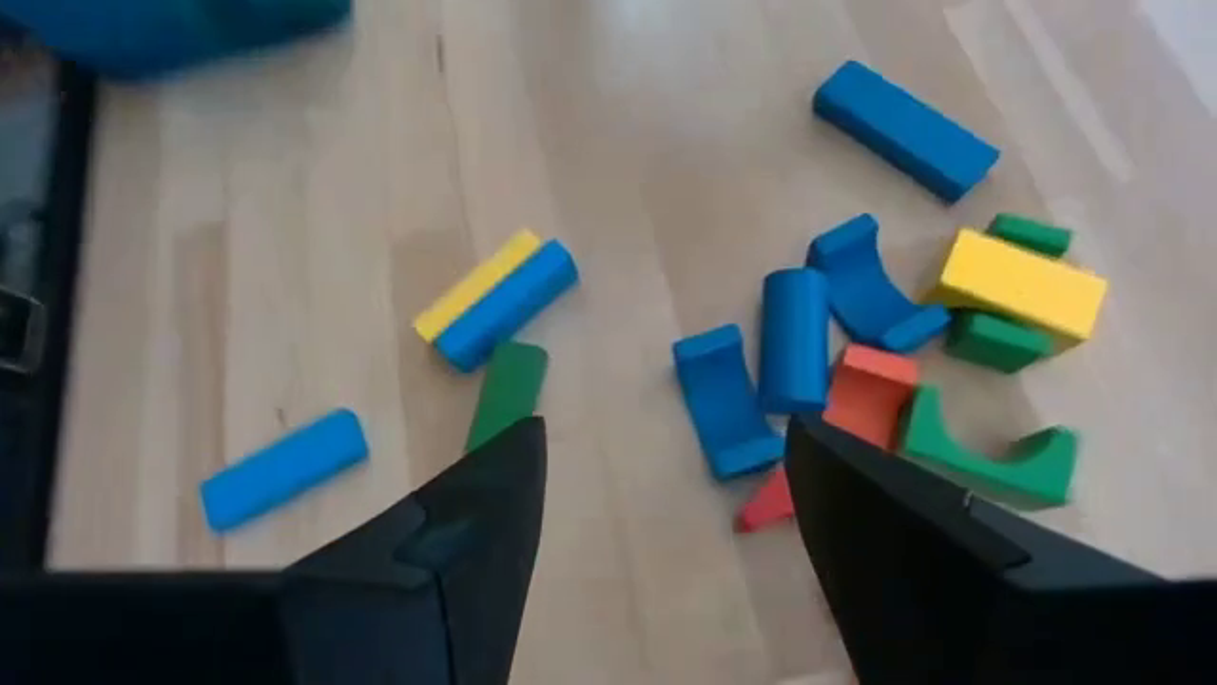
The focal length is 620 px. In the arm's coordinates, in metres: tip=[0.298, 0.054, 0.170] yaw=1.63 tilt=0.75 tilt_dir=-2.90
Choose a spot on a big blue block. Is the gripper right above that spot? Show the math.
Big blue block: at (932, 149)
Going straight down, the gripper lands at: (693, 526)
Error right in the image: about 0.125 m
Error up in the image: about 0.174 m
Image right, in the arm's axes = (cos(yaw), sin(yaw)) = (cos(1.63), sin(1.63)) = (-0.059, 0.998)
Image up, in the arm's axes = (-sin(yaw), cos(yaw)) = (-0.998, -0.059)
Move = error right * image right + error up * image up = 0.125 * (-0.059, 0.998) + 0.174 * (-0.998, -0.059) = (-0.181, 0.114) m
New position = tip + move = (0.298, 0.054) + (-0.181, 0.114) = (0.117, 0.168) m
Distance to move = sqrt((-0.181)^2 + 0.114^2) = 0.214 m
Lined up (within 0.02 m)? 0.214 >= 0.02, so no
